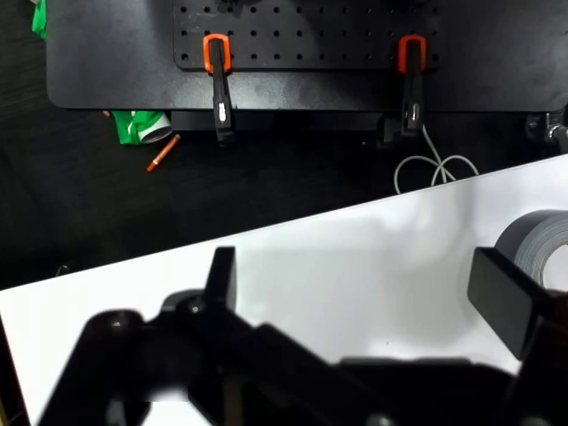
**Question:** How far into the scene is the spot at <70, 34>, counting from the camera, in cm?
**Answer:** 48.1 centimeters

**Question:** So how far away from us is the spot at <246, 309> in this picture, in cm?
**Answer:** 52.2 centimeters

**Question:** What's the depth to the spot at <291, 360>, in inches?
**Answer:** 3.4 inches

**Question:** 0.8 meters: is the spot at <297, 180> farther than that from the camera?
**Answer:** Yes

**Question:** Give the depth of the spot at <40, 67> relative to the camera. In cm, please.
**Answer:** 119.3 centimeters

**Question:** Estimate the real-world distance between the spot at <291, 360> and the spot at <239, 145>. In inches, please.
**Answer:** 46.6 inches

